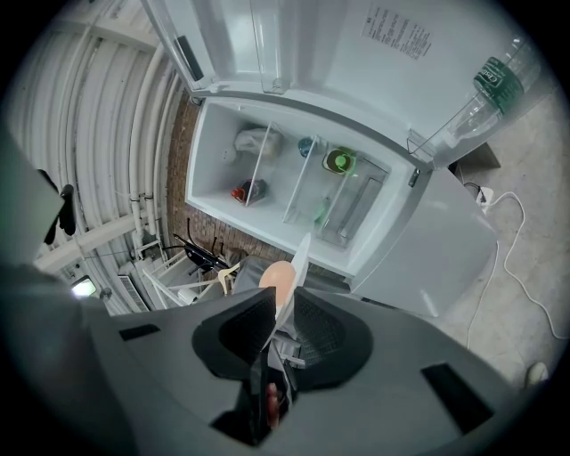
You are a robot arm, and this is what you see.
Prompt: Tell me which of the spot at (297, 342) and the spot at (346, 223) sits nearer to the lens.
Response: The spot at (346, 223).

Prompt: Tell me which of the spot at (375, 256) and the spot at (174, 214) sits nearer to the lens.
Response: The spot at (375, 256).

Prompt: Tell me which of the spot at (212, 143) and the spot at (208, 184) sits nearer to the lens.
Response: The spot at (212, 143).

